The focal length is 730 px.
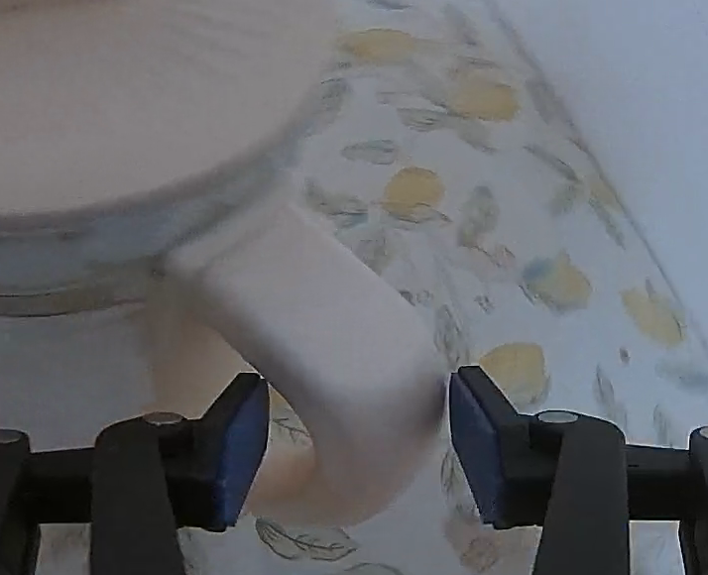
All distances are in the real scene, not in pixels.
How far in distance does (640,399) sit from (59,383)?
11.10 inches

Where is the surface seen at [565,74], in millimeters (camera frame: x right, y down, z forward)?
(136, -134, 450)

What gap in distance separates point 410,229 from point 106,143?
0.243 meters

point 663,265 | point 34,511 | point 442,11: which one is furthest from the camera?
point 442,11

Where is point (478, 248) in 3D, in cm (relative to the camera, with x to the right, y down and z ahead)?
(6.2, -1.9, 37.2)

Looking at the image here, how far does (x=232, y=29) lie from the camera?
159 mm

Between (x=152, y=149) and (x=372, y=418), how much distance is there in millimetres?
66

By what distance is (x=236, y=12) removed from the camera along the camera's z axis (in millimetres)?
162

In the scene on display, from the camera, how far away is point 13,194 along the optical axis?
0.125 meters

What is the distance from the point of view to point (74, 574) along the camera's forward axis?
0.243 metres

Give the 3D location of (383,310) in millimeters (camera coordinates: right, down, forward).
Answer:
(5, 4, 134)

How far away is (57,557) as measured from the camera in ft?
0.802

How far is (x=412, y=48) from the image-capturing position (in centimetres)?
44.4

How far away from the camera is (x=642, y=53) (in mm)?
390

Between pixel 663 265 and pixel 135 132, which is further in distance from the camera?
pixel 663 265

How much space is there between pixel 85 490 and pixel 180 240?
0.063 meters

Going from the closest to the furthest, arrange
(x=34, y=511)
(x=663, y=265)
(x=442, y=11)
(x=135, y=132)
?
(x=34, y=511)
(x=135, y=132)
(x=663, y=265)
(x=442, y=11)

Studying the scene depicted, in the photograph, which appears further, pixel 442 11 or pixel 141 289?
pixel 442 11

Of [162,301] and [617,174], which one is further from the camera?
[617,174]

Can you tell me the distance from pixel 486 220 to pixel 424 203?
0.034 meters

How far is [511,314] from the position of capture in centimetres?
35.4

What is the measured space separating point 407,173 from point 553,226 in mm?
85

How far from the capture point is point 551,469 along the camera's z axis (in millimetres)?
97
